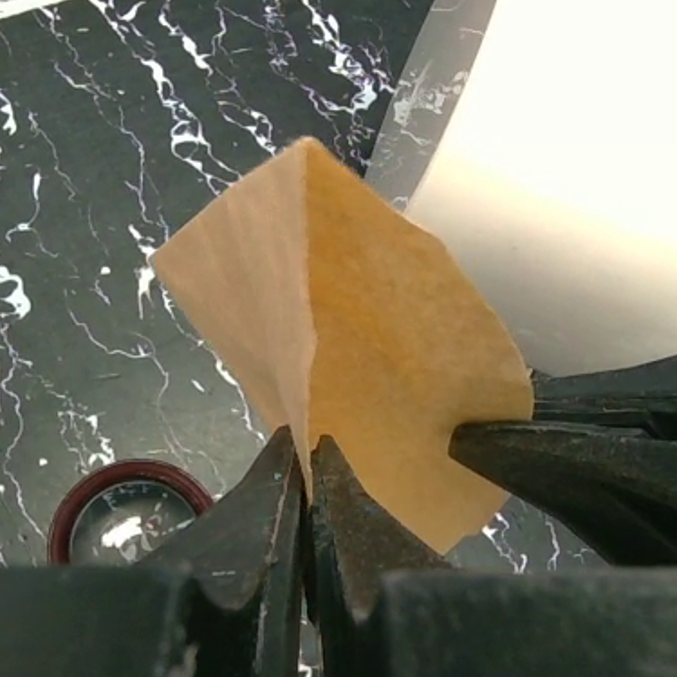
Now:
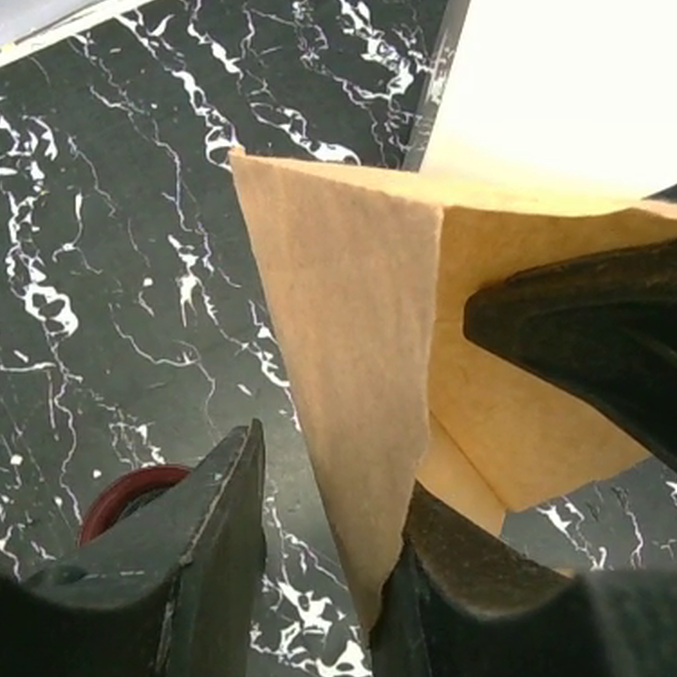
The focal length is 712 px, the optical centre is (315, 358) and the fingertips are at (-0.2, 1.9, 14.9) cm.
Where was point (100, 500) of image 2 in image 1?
[73, 493]
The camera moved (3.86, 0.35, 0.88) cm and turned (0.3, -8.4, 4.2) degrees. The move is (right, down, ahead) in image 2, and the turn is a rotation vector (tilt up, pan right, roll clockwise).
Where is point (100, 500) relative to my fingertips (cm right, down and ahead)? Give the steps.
In image 1: (73, 493)
Lens distortion: small
Without the rotation = (73, 493) rotated by (-0.3, 8.4, -4.2) degrees = (195, 505)
Disparity in x = 195 - 100 = 95 px
Pixels from centre = 195 - 315 = -120 px
Depth = (focal length * move right - pixels from centre * move ahead) / disparity = (712 * 3.86 - (-120) * 0.88) / 95 = (2748.32 - (-105.6)) / 95 = 2853.92 / 95 = 30.0 cm
Right of the camera = (x - centre x) * depth / focal length = (100 - 315) * 30.0 / 712 = -9.1 cm
Down from the camera = (y - centre y) * depth / focal length = (500 - 358) * 30.0 / 712 = 6.0 cm
From the fingertips = (right, down, depth) - fingertips = (-9.1, 6.0, 30.0) - (-0.2, 1.9, 14.9) = (-8.9, 4.1, 15.1) cm
Between the fingers? no
